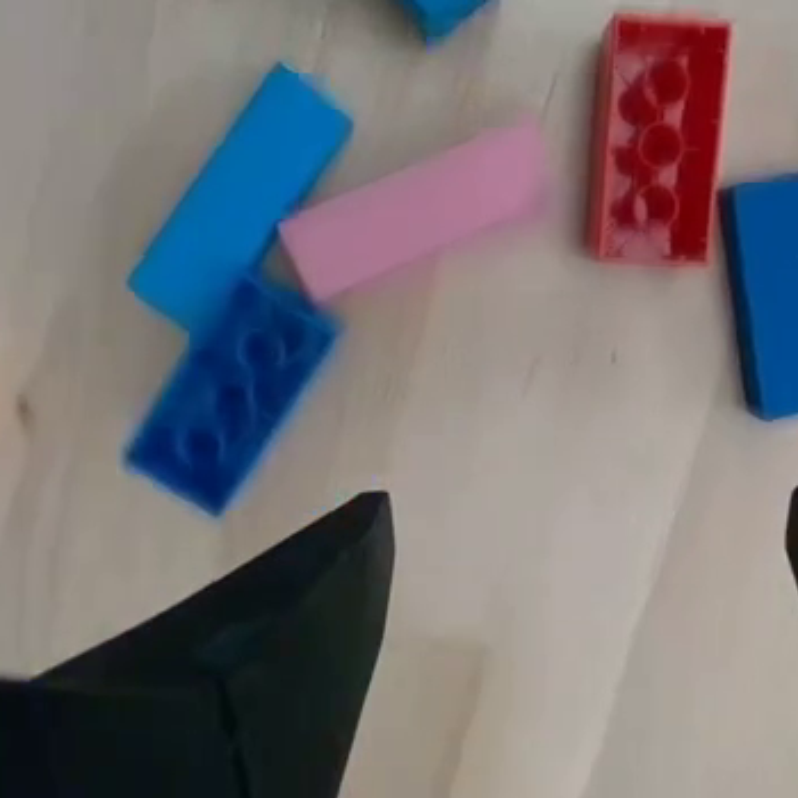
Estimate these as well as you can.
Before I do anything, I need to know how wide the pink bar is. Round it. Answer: Probably around 2 centimeters.
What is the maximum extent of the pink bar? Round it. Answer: 7 centimeters, roughly.
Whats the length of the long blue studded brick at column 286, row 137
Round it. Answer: Around 7 centimeters long.
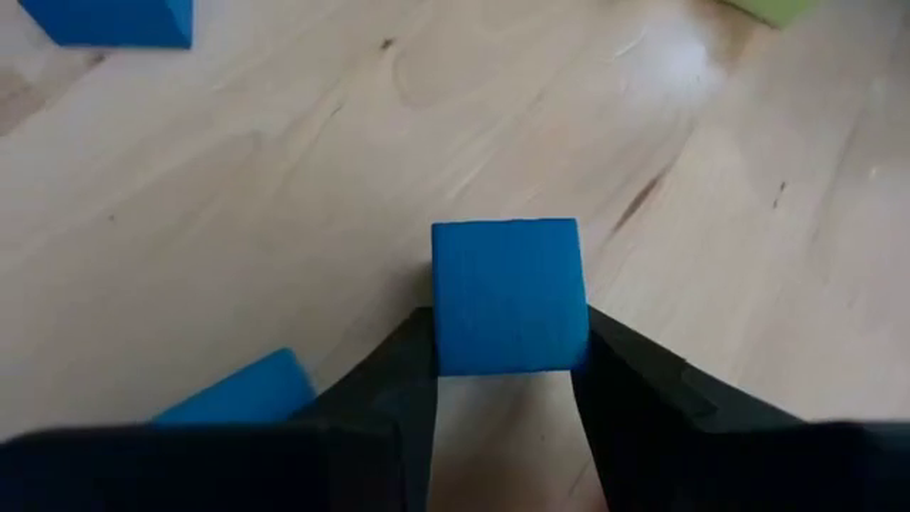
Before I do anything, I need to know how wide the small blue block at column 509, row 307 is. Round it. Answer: Probably around 3 centimeters.
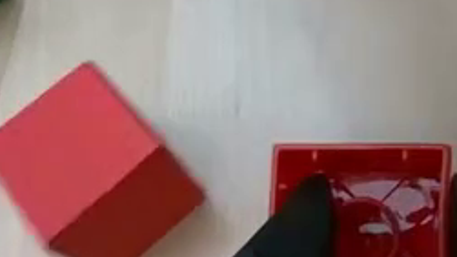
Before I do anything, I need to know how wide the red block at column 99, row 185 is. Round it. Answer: Probably around 3 centimeters.
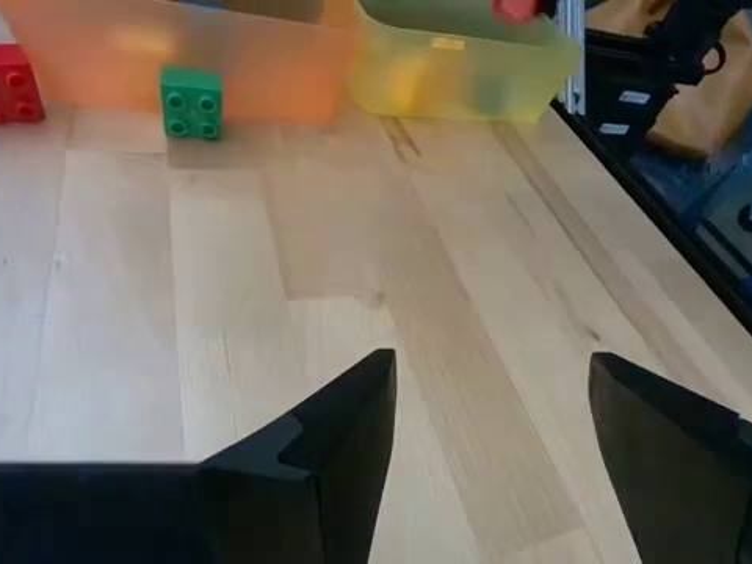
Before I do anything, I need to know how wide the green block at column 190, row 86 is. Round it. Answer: Probably around 3 centimeters.
